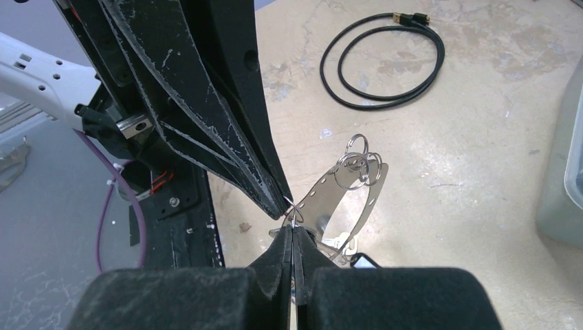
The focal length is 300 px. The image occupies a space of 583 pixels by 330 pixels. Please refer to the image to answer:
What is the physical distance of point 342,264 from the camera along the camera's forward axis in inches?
12.78

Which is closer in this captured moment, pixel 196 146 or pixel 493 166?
pixel 196 146

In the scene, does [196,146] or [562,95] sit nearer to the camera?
[196,146]

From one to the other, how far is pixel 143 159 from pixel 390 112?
340 millimetres

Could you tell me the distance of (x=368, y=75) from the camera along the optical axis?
1.391 ft

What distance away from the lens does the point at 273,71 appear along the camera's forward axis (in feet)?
1.60

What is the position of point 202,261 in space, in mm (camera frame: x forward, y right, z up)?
(373, -118, -116)

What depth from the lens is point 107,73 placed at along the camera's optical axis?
0.13m

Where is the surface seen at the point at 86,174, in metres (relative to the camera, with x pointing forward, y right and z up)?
(0.505, -0.359, -0.010)

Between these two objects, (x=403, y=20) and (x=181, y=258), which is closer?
(x=181, y=258)

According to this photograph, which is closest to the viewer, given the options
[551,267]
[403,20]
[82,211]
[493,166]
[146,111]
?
[146,111]

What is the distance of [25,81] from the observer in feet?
0.99

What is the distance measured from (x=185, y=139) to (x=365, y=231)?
0.23m

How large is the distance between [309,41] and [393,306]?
1.692 ft

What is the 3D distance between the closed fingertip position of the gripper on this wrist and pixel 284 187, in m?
0.02

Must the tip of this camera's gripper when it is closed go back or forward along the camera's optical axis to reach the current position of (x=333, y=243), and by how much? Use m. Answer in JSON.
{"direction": "forward", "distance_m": 0.187}

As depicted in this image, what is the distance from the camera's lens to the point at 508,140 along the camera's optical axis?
32.7 cm

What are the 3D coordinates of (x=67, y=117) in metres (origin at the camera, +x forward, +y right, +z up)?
(0.323, -0.251, 0.057)

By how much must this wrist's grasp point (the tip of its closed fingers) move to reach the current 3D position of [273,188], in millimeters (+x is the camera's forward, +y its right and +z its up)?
(2, -10, 16)

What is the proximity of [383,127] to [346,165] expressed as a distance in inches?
8.74

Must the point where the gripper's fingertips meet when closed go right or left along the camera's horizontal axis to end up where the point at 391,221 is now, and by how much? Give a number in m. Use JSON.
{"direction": "right", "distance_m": 0.106}

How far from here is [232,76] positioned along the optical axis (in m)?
0.12

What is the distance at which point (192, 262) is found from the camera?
37.6 centimetres

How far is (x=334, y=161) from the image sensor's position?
38.3cm

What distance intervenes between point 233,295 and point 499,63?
1.484 ft

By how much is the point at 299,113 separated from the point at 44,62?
0.30 metres

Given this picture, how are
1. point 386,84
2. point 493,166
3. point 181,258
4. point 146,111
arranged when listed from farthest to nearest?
point 386,84 > point 181,258 > point 493,166 > point 146,111
